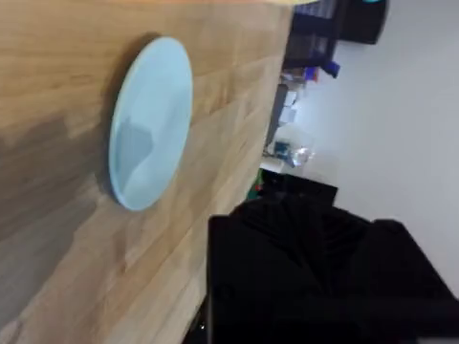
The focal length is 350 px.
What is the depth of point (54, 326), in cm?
19.1
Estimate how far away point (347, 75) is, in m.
2.232
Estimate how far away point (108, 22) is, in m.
0.167
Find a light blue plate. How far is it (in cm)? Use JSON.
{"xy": [151, 118], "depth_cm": 22.7}
